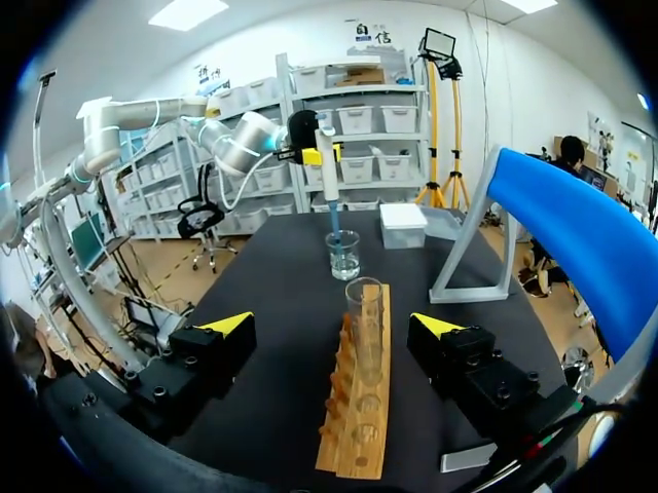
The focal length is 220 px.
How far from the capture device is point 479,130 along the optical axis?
1748 millimetres

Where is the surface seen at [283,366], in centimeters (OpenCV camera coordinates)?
(-7.3, 18.5, 27.3)

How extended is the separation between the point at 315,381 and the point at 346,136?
5.672ft

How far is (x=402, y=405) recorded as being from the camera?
0.659ft

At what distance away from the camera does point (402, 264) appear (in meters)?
0.452

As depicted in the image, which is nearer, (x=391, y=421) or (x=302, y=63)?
(x=391, y=421)

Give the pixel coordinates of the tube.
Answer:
[362, 321]

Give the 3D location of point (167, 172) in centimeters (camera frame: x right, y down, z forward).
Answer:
(-204.5, -83.6, 200.1)

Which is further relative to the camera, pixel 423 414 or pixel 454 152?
pixel 454 152

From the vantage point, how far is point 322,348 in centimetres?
29.7

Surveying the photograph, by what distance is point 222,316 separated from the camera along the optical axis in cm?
36.5

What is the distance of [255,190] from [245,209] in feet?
0.997

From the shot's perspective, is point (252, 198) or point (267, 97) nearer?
point (267, 97)

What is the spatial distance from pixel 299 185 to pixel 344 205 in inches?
18.17

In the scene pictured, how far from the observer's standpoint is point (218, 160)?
1.603 feet

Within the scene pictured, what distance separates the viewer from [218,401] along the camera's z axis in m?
0.214

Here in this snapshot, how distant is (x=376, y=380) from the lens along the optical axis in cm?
16.7

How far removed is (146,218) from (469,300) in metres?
3.911
